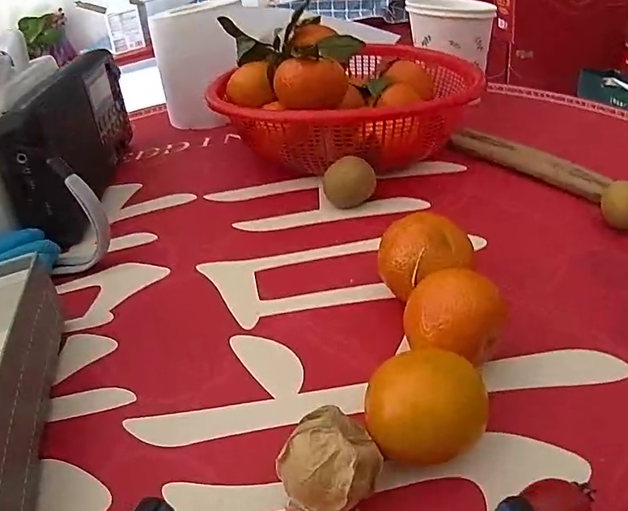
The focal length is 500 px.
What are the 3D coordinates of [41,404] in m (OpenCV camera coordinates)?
(-0.105, 0.051, 0.164)

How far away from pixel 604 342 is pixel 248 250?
0.165m

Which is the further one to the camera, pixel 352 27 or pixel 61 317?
pixel 352 27

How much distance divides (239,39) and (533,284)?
0.236m

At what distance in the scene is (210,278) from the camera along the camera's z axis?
0.740ft

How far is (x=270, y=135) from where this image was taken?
26.8 centimetres

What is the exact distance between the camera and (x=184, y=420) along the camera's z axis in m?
0.161

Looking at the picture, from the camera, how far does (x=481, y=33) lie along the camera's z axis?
1.139 feet

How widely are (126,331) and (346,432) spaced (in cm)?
12.0

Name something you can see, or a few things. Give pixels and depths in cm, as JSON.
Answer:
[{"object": "husked fruit", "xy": [329, 464], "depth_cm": 11.8}]

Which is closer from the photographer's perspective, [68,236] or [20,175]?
[20,175]

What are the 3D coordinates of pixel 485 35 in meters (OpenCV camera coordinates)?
(0.129, -0.180, 0.350)

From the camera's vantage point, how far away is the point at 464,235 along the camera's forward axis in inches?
7.28

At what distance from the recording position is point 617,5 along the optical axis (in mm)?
1145

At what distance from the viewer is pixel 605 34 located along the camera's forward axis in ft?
3.914

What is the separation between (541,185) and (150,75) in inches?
57.02

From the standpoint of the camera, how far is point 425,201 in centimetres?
26.1

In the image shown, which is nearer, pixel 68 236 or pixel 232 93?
pixel 68 236
